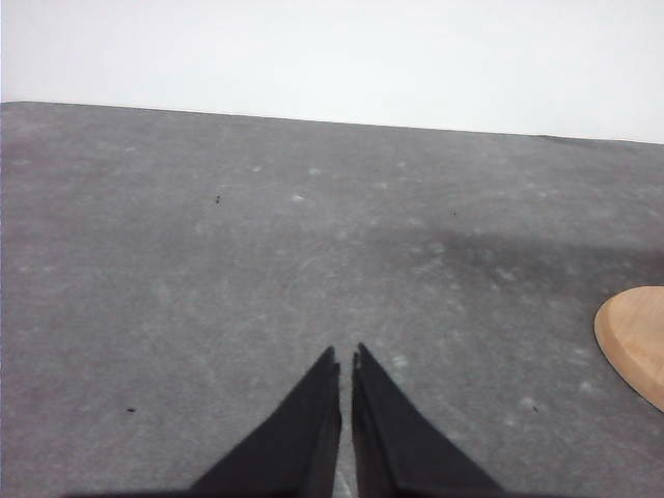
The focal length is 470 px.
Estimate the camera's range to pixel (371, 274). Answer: Close to 37.7 cm.
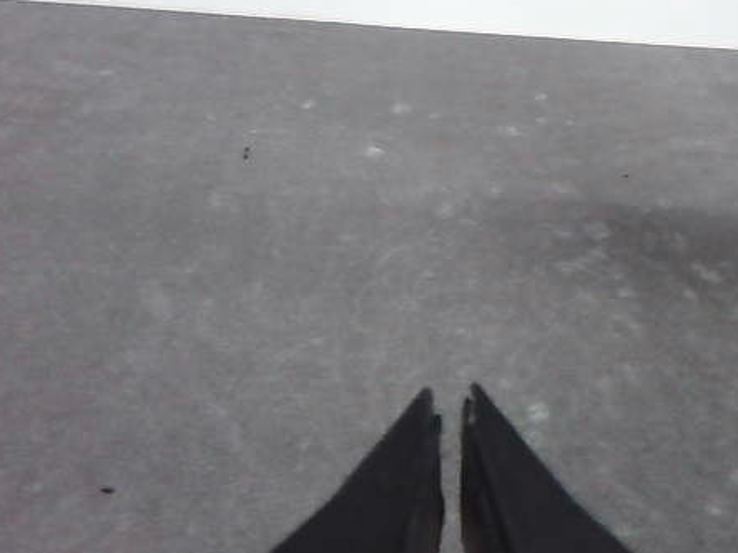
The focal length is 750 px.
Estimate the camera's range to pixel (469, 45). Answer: Close to 67.5 cm.
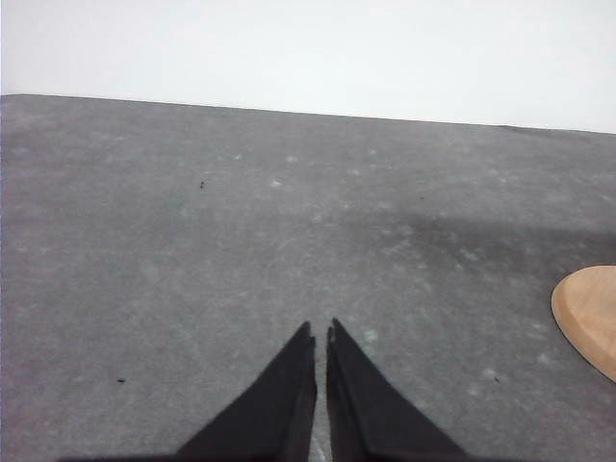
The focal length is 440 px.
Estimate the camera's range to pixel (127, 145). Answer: Close to 53.7 cm.
